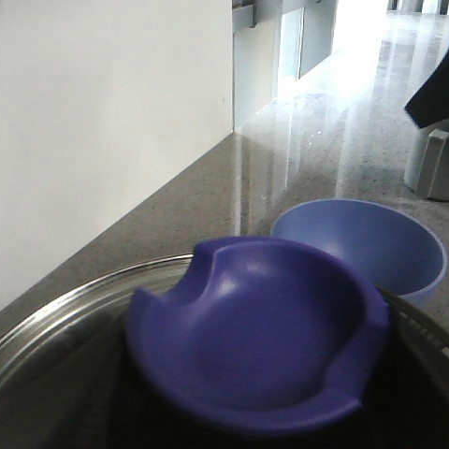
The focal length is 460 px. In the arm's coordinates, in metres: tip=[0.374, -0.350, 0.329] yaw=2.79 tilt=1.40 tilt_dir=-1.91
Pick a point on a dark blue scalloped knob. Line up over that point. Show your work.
Dark blue scalloped knob: pixel (258, 341)
Spot straight below the gripper: (261, 336)
Gap right in the picture ≈ -0.002 m
Gap up in the picture ≈ -0.010 m
Picture right, in the arm's axes = (cos(yaw), sin(yaw)) = (cos(2.79), sin(2.79)) = (-0.939, 0.344)
Picture up, in the arm's axes = (-sin(yaw), cos(yaw)) = (-0.344, -0.939)
Move = gap right × picture right + gap up × picture up = -0.002 × (-0.939, 0.344) + (-0.010) × (-0.344, -0.939) = (0.005, 0.009) m
Target = tip + move = (0.374, -0.350) + (0.005, 0.009) = (0.379, -0.341) m
Length of the move = √(0.005² + 0.009²) = 0.010 m
Lined up before moving (within 0.02 m)? 0.010 < 0.02, so yes
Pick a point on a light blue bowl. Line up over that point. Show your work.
Light blue bowl: pixel (361, 248)
Spot straight below the gripper: (261, 336)
Gap right in the picture ≈ 0.101 m
Gap up in the picture ≈ 0.295 m
Picture right, in the arm's axes = (cos(yaw), sin(yaw)) = (cos(2.79), sin(2.79)) = (-0.939, 0.344)
Picture up, in the arm's axes = (-sin(yaw), cos(yaw)) = (-0.344, -0.939)
Move = gap right × picture right + gap up × picture up = 0.101 × (-0.939, 0.344) + 0.295 × (-0.344, -0.939) = (-0.196, -0.242) m
Target = tip + move = (0.374, -0.350) + (-0.196, -0.242) = (0.178, -0.592) m
Length of the move = √((-0.196)² + (-0.242)²) = 0.311 m
Lined up before moving (within 0.02 m)? 0.311 ≥ 0.02, so no
